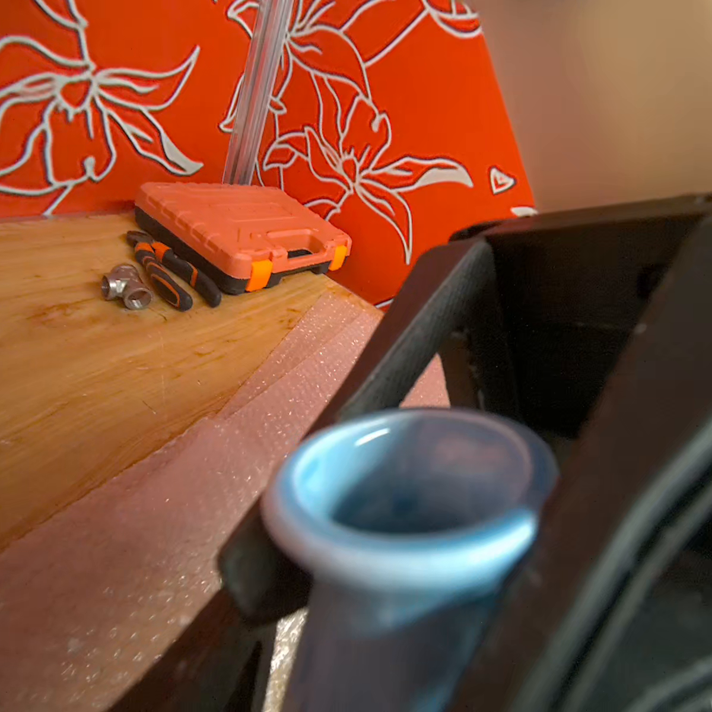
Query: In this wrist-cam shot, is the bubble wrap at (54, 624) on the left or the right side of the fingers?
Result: Left.
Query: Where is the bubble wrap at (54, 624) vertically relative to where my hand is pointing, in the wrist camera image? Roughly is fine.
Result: Down: 131 mm.
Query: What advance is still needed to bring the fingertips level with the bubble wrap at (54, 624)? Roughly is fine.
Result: ~64 mm.
